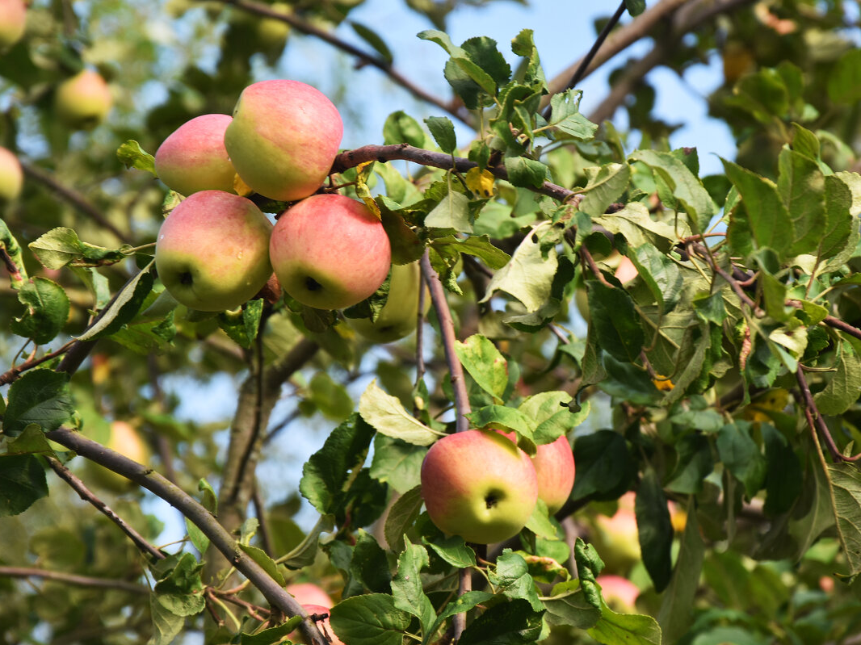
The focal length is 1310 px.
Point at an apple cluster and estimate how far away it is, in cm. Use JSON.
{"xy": [245, 237], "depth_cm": 66.8}
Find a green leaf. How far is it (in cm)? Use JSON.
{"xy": [653, 529], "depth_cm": 82.3}
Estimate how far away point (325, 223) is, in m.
0.653
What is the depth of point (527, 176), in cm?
63.4
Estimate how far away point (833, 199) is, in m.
0.633
